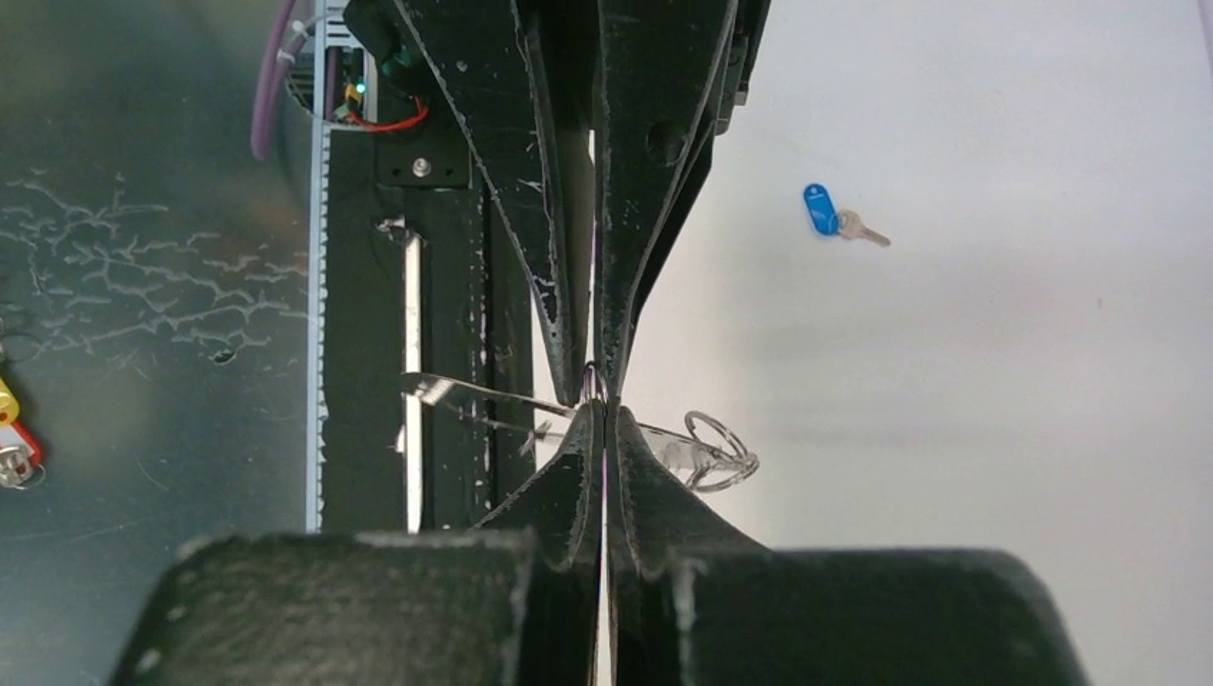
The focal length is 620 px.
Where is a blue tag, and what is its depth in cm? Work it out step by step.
Position in the image: (818, 203)
Opposite edges: (812, 184), (830, 235)
Apparent size = sqrt((830 - 812)**2 + (235 - 184)**2) = 54 px
Actual size ~ 4.8 cm
Depth = focal length * actual size / apparent size = 620 * 4.8 / 54 = 55.1 cm
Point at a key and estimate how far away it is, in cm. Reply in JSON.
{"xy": [853, 229], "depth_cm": 53.9}
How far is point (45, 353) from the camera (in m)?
0.422
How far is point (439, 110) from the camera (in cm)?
48.7
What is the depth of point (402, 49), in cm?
39.2
